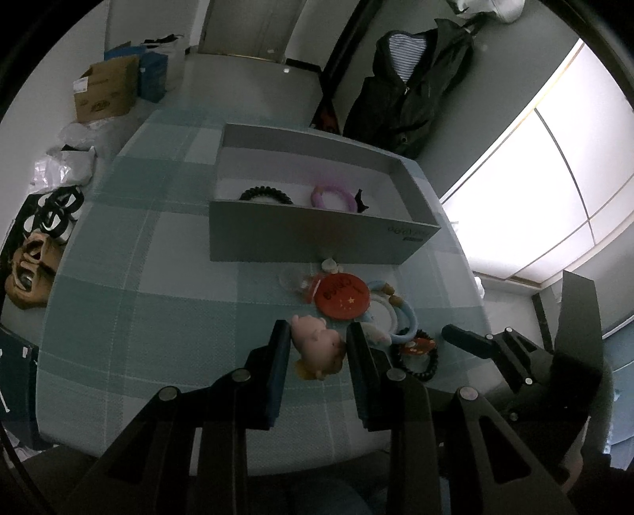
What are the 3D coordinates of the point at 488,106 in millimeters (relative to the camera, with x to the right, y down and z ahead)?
(350, -332, 316)

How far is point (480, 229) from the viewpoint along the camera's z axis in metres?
0.57

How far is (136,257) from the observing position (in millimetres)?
144

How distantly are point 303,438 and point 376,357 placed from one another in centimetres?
8.8

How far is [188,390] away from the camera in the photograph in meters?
0.12

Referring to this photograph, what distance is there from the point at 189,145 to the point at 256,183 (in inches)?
3.89

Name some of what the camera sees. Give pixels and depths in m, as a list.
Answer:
- grey box (317, 238): 0.170 m
- pink charm (317, 349): 0.105 m

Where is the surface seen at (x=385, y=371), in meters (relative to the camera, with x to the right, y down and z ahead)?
(0.025, 0.036, 0.080)

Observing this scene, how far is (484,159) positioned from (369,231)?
397 millimetres

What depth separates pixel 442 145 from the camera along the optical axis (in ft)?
1.50

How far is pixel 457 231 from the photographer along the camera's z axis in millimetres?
583

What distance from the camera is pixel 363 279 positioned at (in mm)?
210

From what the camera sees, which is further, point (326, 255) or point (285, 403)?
point (326, 255)

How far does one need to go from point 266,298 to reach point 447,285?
200 millimetres

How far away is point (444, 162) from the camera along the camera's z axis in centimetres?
45.5

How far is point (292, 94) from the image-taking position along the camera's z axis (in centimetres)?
131.6

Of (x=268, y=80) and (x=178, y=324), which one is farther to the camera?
(x=268, y=80)
